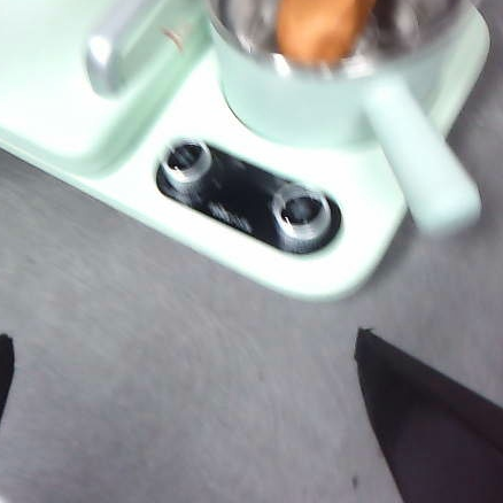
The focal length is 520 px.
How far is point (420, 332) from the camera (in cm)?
34.3
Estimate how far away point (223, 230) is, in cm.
34.1
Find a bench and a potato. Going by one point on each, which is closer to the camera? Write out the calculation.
Bench: pixel (152, 331), depth ≈ 37.5 cm
Potato: pixel (326, 0), depth ≈ 30.2 cm
Compare the depths: 30.2 < 37.5
Answer: potato
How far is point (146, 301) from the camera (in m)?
0.39
